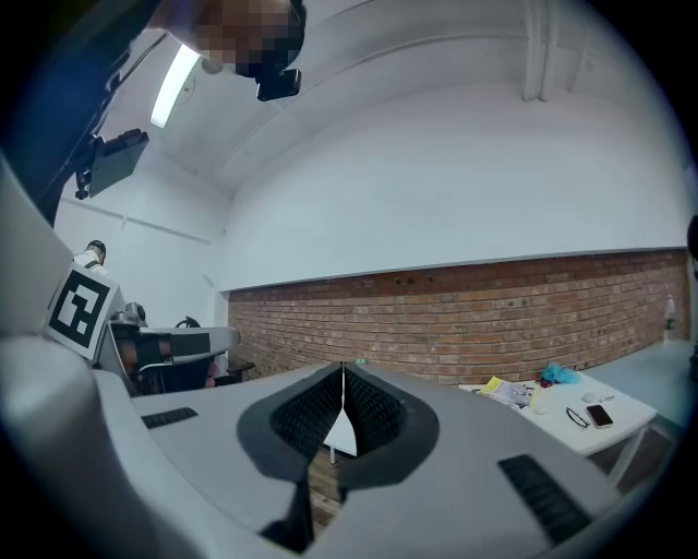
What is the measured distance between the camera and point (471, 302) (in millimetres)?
772

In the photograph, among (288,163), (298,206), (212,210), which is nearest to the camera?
(298,206)

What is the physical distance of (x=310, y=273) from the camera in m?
1.166

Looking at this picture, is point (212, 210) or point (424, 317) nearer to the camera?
point (424, 317)

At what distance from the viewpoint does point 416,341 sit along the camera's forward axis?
89.0 centimetres

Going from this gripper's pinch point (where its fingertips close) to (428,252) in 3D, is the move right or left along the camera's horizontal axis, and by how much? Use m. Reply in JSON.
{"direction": "right", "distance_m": 0.441}

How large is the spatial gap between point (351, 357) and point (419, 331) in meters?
0.484

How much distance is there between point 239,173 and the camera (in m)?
1.916

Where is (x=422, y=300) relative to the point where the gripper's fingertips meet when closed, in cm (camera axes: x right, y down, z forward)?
(46.1, 4.6, 80.2)

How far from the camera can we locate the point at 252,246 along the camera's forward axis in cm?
164.4

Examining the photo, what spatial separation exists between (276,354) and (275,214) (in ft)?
4.523

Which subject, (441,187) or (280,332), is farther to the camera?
(280,332)

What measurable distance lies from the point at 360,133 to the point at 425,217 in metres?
1.060

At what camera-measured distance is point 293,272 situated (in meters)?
1.253

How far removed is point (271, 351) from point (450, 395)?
1.732 meters

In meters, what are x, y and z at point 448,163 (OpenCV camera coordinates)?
(0.639, -0.746, 0.780)

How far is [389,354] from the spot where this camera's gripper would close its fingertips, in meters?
0.968

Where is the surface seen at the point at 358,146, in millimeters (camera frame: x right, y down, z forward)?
(109, -1144, 1135)

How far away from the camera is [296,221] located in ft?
4.381

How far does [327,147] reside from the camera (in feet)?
4.307

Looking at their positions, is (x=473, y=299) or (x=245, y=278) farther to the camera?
(x=245, y=278)

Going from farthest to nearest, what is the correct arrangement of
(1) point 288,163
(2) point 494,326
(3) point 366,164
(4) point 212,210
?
(4) point 212,210
(1) point 288,163
(3) point 366,164
(2) point 494,326

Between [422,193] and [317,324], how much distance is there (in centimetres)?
115.3

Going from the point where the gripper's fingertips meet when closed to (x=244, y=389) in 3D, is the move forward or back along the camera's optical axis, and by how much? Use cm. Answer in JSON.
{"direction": "back", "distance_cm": 4.0}

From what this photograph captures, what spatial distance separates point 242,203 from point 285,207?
3.800 feet

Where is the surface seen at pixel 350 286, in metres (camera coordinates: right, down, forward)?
(0.039, 0.019, 1.158)

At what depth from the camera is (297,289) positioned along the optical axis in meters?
1.410
